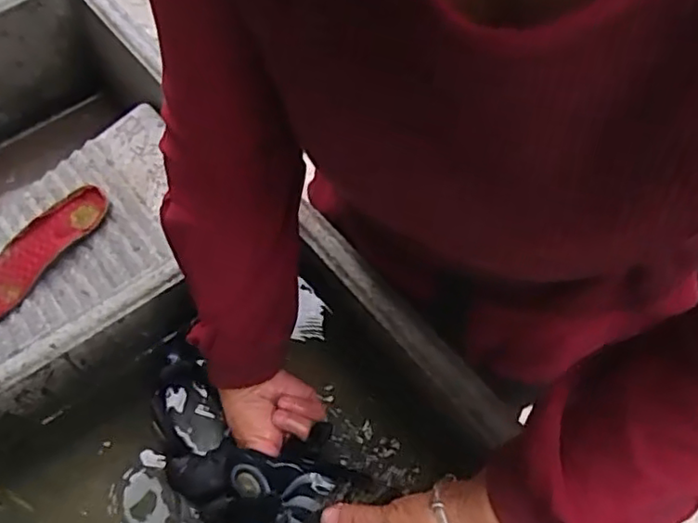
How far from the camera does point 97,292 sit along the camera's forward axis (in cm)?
65.2

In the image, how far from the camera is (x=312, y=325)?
64.4 cm

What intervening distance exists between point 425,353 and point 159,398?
0.25 metres

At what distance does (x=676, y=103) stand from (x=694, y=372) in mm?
182

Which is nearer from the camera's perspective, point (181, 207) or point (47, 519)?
point (181, 207)

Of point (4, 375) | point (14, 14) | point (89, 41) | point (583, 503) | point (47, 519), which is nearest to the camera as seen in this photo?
point (583, 503)

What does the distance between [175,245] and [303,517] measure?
22.9 centimetres

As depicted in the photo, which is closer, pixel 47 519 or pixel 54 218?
pixel 47 519

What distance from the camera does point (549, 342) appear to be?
0.55 metres

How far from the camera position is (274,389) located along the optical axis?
1.721 feet

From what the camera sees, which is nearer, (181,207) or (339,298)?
(181,207)

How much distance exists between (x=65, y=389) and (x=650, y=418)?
0.47 m

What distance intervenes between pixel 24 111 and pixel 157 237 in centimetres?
37.6

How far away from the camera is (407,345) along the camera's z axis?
533 mm

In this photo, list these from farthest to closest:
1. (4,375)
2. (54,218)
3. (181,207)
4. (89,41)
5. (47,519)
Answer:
(89,41)
(54,218)
(47,519)
(4,375)
(181,207)

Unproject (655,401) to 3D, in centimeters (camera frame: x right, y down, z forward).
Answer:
(16.9, 7.8, 35.2)

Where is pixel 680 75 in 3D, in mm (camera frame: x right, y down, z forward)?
(107, -60, 212)

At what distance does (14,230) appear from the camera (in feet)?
2.30

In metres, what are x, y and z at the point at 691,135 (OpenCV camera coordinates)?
(0.116, -0.042, 0.221)

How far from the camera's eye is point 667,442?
13.53 inches

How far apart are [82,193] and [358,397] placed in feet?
1.26

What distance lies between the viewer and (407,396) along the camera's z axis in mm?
563

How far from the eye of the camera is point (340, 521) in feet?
1.43
